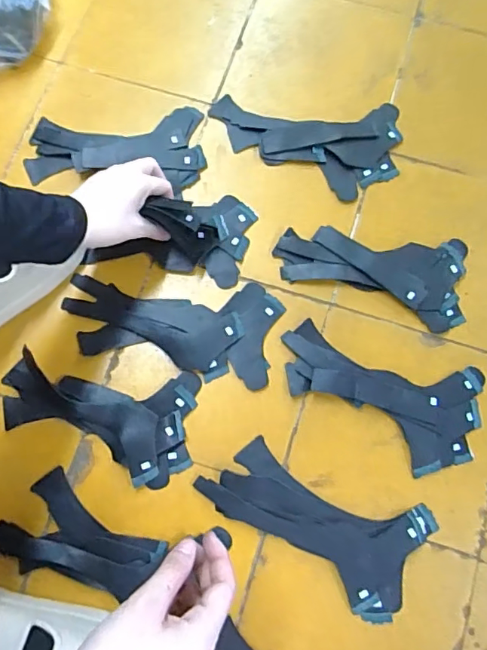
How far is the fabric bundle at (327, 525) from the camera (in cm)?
49.1
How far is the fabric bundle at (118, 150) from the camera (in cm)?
59.3
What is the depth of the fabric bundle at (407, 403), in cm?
51.5
